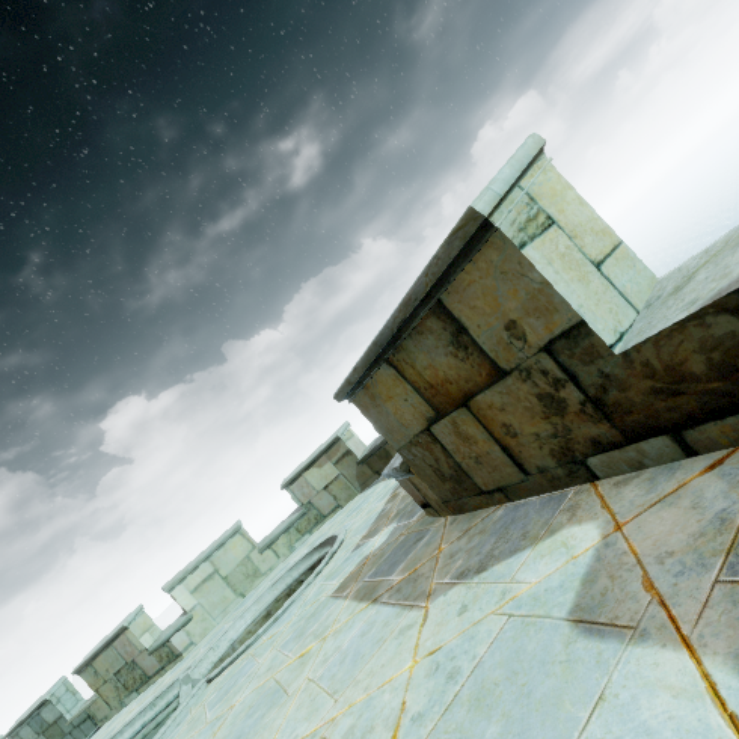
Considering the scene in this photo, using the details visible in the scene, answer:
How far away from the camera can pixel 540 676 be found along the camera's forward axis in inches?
63.1

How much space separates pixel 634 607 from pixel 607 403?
961mm

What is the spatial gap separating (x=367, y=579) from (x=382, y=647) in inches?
63.0

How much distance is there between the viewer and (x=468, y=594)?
2558 mm

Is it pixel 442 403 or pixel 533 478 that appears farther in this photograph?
pixel 442 403

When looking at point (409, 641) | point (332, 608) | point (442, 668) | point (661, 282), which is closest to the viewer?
point (442, 668)

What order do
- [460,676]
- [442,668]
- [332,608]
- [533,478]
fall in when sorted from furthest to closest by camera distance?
[332,608] → [533,478] → [442,668] → [460,676]

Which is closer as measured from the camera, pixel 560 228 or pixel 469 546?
pixel 560 228

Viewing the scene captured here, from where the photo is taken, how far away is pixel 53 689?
11673mm

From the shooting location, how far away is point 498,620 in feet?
6.92

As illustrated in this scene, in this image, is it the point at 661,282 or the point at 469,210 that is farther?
the point at 661,282

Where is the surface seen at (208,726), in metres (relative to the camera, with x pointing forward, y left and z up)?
(4.19, 1.47, -3.28)

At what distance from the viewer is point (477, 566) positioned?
279 centimetres

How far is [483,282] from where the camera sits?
2372 mm

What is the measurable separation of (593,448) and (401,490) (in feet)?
16.4

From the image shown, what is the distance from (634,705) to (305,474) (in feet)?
36.3

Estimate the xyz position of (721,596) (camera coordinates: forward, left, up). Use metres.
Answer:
(1.34, -1.02, -0.66)

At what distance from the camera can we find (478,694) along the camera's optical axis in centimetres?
176

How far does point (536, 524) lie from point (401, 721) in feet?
4.11

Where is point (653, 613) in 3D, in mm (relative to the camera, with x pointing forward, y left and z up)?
(1474, -909, -780)

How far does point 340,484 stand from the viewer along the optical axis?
11.7 m

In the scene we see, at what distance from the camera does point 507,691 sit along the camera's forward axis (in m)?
1.66

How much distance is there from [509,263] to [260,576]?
11440mm
